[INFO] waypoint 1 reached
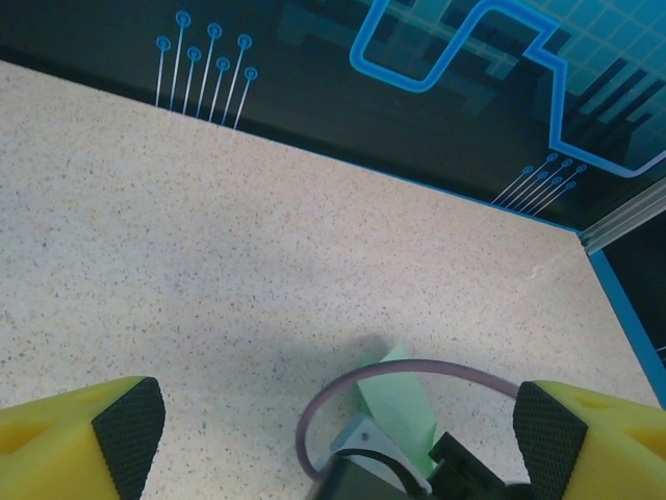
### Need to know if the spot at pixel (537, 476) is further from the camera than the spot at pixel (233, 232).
no

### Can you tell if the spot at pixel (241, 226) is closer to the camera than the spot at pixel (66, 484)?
no

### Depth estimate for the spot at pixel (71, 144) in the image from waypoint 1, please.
around 46.7 centimetres

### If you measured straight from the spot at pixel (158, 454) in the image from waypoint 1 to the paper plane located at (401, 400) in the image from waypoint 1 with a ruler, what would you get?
around 24.6 centimetres

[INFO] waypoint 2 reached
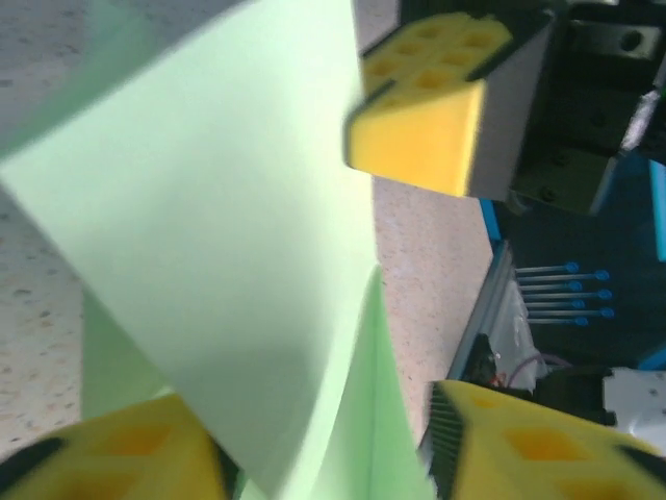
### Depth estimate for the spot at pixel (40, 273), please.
around 14.7 centimetres

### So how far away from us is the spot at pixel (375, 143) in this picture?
around 11.5 centimetres

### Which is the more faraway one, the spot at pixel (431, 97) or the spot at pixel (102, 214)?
the spot at pixel (431, 97)

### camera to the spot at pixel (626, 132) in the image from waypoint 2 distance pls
around 13.4 centimetres

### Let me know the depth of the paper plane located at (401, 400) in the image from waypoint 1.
around 44.4 centimetres

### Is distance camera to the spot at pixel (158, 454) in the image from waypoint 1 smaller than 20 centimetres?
no

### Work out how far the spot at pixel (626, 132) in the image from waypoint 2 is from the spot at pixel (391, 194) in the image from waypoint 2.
around 23.8 centimetres

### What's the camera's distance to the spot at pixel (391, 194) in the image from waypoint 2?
around 36.7 centimetres

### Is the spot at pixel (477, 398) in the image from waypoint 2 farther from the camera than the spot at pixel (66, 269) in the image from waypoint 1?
no

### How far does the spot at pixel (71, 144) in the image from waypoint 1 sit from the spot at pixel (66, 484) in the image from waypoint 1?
around 50.8 centimetres

